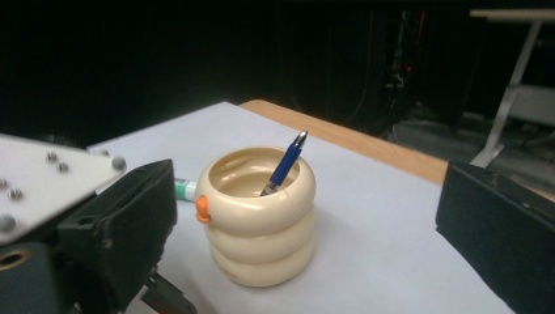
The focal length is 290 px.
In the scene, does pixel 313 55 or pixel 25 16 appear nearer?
pixel 25 16

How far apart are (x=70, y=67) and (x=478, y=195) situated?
103.8cm

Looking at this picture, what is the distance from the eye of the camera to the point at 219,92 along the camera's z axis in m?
1.321

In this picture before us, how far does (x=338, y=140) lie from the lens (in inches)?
20.69

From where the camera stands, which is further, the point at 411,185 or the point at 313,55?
the point at 313,55

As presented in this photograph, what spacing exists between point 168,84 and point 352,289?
3.481 feet

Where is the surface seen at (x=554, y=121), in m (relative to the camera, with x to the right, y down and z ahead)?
(1.272, -0.164, 1.300)

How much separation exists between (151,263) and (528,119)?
1803 mm

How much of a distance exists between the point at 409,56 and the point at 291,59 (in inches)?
33.65

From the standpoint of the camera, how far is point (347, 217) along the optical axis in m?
0.325

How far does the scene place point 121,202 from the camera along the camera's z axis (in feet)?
0.216

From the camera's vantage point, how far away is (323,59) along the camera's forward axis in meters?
1.490

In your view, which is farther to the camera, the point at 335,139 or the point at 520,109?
the point at 520,109

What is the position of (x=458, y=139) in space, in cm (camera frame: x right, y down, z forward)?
(108.9, -10.4, 169.6)

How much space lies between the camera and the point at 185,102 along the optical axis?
1.183 meters

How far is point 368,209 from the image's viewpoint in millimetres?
334

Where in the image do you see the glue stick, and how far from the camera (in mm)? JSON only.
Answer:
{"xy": [183, 190], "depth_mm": 356}

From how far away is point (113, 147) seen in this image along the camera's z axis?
51.0cm
